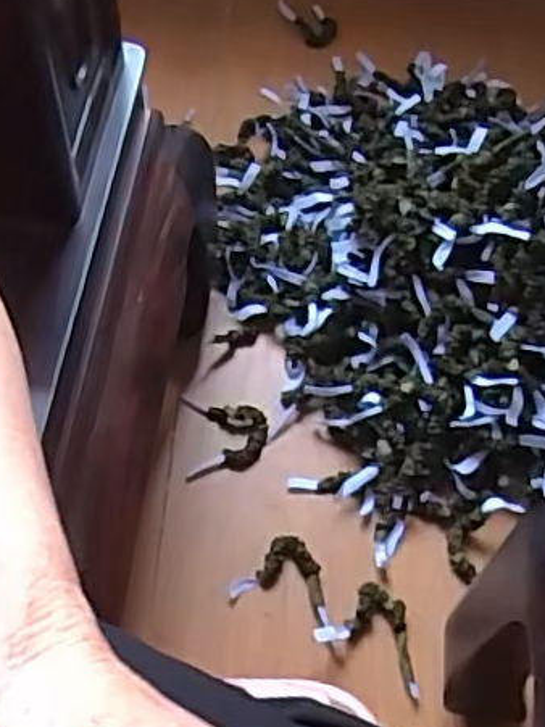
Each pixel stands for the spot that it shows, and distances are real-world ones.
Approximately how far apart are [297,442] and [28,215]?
468 millimetres

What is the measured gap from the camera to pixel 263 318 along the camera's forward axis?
3.507 ft

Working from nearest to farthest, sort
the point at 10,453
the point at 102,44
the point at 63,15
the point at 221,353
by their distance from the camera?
the point at 10,453 → the point at 63,15 → the point at 102,44 → the point at 221,353

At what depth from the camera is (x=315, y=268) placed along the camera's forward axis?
3.497 ft

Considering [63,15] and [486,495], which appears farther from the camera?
[486,495]

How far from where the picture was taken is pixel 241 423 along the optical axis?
1.019m

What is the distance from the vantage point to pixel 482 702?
88.1 cm

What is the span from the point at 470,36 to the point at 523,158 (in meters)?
0.505

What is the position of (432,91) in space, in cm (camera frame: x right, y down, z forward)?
(21.7, -36.8, 118.7)

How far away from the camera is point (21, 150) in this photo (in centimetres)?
59.0

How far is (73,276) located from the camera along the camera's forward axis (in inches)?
26.60

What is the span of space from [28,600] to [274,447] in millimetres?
800

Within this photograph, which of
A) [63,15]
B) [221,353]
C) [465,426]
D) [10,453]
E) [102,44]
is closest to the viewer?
[10,453]

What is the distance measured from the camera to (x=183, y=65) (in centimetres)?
134.1

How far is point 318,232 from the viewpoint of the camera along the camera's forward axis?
1.071 meters

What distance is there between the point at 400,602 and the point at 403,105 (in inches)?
22.70

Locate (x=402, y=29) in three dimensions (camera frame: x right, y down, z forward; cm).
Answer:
(20.9, -53.4, 139.5)

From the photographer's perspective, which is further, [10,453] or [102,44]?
[102,44]

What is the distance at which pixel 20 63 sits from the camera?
0.517 metres

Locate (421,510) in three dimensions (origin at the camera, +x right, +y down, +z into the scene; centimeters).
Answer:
(15.6, 15.0, 97.9)

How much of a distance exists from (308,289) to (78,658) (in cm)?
85.2

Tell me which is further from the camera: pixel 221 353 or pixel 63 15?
pixel 221 353

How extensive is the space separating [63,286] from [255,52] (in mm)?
796
